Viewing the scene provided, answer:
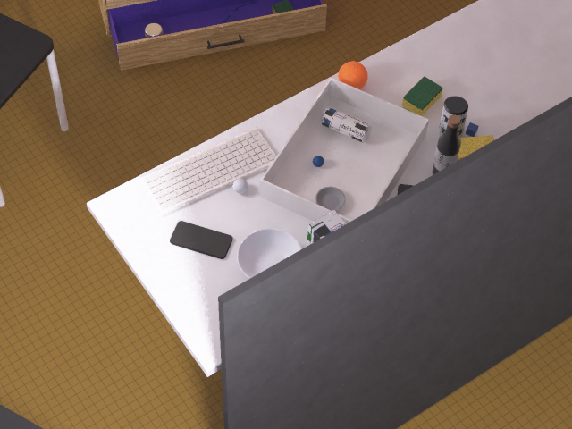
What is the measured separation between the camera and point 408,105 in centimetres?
353.7

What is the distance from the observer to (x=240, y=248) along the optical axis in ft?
10.618

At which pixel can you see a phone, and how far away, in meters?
(201,239), 3.288 meters

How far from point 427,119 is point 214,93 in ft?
4.627

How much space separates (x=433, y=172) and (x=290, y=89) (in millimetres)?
1372

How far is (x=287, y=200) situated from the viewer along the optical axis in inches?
130.89

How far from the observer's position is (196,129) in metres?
4.584

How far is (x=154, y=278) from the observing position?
3230 mm

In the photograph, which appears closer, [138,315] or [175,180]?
[175,180]

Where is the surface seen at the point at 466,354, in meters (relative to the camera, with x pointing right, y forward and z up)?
(0.540, 3.818, -0.420)

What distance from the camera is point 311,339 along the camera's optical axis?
9.953 feet

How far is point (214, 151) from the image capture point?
11.287 ft

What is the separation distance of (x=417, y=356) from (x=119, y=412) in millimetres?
993

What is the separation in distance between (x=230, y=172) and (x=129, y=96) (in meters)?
1.370

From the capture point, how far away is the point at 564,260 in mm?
3721

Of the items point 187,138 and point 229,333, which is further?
point 187,138

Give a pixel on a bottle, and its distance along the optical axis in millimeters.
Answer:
[448,146], 3296 millimeters

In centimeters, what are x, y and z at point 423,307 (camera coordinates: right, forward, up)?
(35.8, 332.1, -24.4)

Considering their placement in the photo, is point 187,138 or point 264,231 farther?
point 187,138
